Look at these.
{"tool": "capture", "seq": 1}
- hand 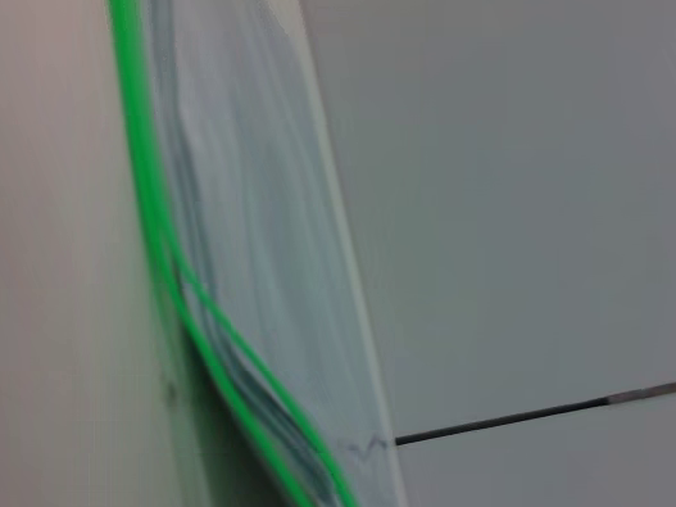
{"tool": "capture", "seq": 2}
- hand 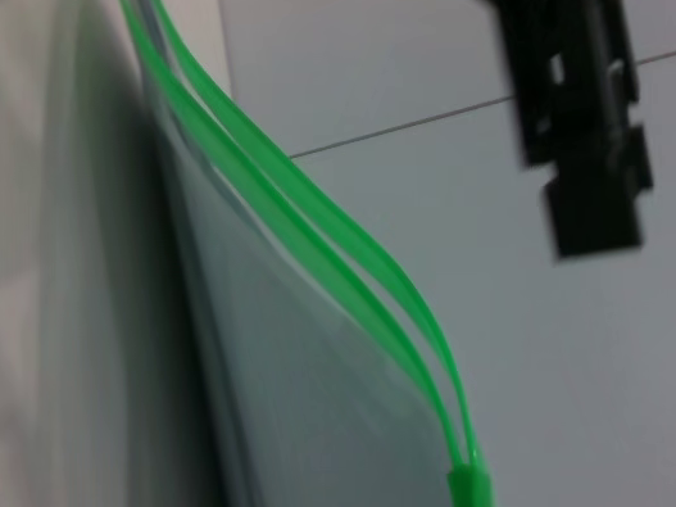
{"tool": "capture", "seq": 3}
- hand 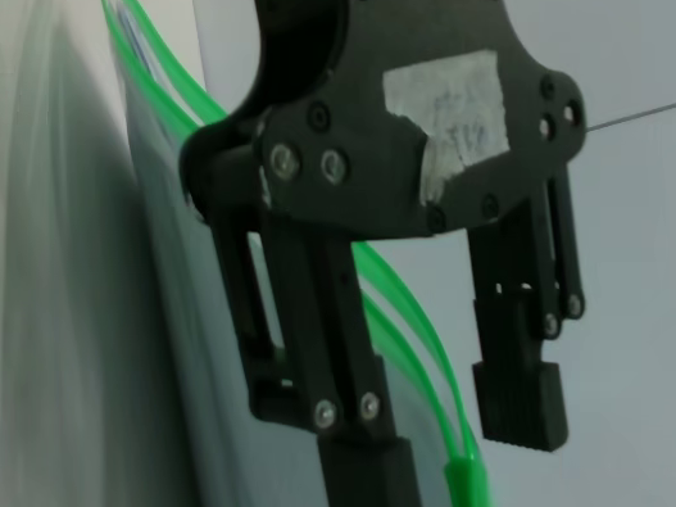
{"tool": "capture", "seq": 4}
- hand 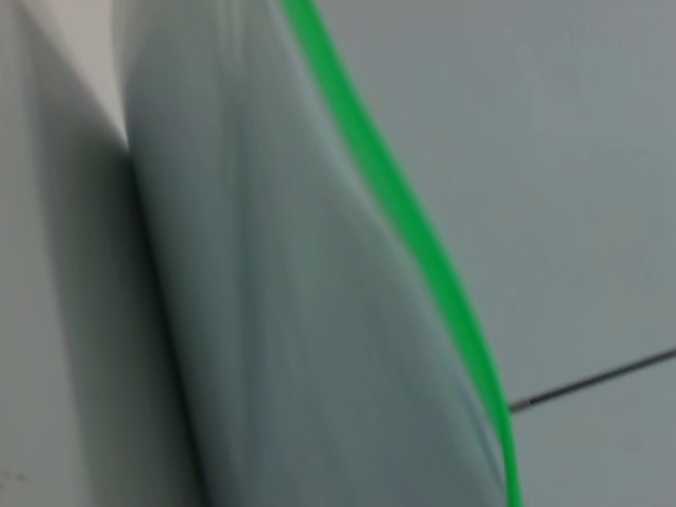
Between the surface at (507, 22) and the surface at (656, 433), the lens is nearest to the surface at (656, 433).
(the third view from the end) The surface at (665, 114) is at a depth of 50.7 centimetres.
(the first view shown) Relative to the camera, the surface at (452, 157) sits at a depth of 44.5 centimetres.
